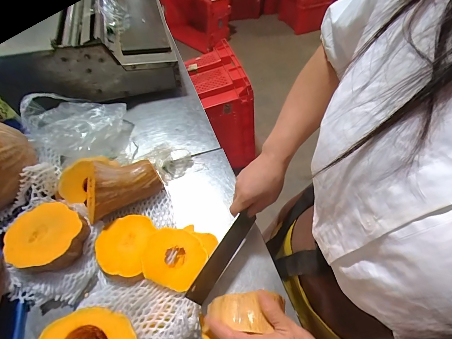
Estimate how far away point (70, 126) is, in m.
0.535
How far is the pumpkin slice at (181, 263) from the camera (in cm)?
43.9
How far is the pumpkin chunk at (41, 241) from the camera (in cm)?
42.7
